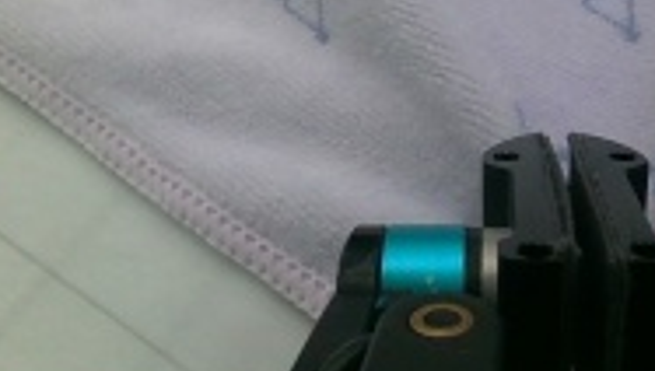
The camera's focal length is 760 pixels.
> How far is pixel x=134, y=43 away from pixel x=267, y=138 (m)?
0.040
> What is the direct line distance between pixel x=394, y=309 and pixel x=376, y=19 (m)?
0.066
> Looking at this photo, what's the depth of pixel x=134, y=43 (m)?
0.144
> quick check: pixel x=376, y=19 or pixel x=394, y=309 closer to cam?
pixel x=394, y=309
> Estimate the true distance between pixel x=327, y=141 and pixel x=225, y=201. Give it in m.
0.020
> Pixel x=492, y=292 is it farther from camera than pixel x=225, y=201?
nope
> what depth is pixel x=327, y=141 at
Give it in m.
0.117
